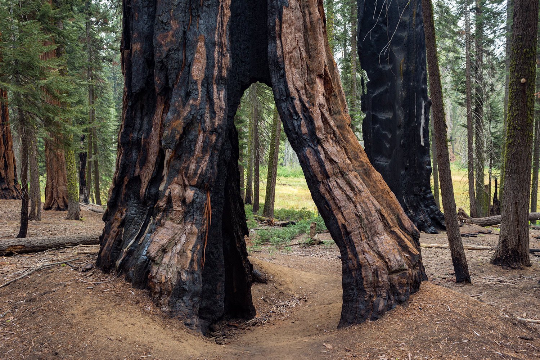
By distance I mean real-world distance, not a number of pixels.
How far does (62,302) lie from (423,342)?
365 cm

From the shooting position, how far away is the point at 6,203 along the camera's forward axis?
1270 cm

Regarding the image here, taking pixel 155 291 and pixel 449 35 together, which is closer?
pixel 155 291

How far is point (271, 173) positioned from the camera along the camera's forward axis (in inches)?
618

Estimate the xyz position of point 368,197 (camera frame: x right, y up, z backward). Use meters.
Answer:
(1.18, -0.21, -4.39)

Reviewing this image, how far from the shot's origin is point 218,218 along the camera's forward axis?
15.9 ft

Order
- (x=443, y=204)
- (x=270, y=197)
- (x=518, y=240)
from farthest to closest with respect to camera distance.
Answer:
(x=270, y=197)
(x=518, y=240)
(x=443, y=204)

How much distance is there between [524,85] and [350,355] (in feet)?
19.3

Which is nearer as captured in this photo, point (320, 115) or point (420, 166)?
point (320, 115)

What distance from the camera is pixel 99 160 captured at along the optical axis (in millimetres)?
21906

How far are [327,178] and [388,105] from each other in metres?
8.87

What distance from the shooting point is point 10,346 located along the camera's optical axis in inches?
132

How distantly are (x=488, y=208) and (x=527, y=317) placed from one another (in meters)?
15.8

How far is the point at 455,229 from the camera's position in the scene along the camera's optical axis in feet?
19.2

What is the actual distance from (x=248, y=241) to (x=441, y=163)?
7192mm

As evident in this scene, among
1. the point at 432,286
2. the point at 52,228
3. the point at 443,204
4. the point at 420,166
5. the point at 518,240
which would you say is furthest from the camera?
the point at 420,166

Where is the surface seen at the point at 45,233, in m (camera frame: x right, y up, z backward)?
(-5.55, -1.31, -9.04)

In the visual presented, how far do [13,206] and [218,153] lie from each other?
37.2ft

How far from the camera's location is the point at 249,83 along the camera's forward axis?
5.25m

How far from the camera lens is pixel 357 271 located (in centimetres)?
411

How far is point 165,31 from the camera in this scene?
4.49m

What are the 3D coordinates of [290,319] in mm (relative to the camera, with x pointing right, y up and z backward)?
(305, -2059, -5391)

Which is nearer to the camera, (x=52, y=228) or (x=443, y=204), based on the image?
(x=443, y=204)
